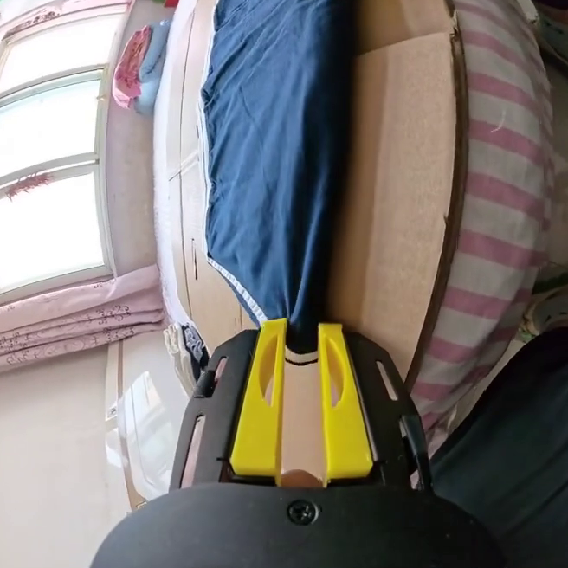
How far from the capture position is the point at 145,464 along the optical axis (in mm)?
1268

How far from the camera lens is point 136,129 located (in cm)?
238.4

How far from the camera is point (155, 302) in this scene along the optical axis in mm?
2974

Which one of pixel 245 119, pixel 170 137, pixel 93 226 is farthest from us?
pixel 93 226

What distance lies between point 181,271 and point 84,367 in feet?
8.139

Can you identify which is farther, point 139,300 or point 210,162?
point 139,300

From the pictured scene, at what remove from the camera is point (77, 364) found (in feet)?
7.836

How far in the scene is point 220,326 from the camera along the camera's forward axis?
2.456ft

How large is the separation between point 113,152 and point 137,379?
2.675m

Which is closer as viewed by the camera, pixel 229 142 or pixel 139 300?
pixel 229 142

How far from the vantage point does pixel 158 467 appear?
1.255 metres

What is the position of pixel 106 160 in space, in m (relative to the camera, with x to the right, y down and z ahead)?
(-2.140, -1.588, 2.363)

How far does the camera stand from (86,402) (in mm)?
1820

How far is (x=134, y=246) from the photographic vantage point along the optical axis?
9.324 ft

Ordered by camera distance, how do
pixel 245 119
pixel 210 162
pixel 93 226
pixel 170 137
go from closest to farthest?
pixel 245 119, pixel 210 162, pixel 170 137, pixel 93 226

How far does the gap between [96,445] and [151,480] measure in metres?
0.699

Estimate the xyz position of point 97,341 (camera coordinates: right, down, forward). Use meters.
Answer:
(-2.512, 0.664, 2.655)

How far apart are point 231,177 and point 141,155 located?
9.942 ft

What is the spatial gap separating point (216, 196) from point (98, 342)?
10.891ft

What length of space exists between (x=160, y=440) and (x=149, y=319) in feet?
6.019

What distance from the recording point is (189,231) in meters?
0.926

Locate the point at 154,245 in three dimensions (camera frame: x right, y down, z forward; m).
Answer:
(-1.683, -0.545, 2.955)
